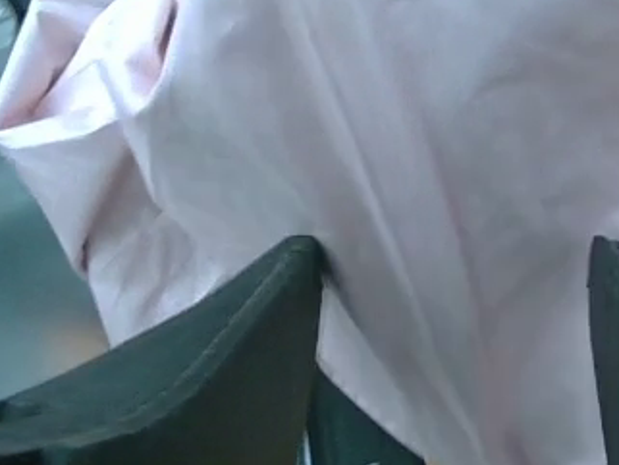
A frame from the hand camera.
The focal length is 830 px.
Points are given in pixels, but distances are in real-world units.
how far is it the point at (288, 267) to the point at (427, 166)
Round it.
As the crow flies, the point at (288, 267) to the point at (427, 166) is 3 cm.
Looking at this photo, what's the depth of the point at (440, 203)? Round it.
Relative to the camera, the point at (440, 203) sits at a depth of 13 cm.
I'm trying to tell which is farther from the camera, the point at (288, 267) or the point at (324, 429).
Between the point at (288, 267) and the point at (324, 429), the one lying at greater depth is the point at (324, 429).
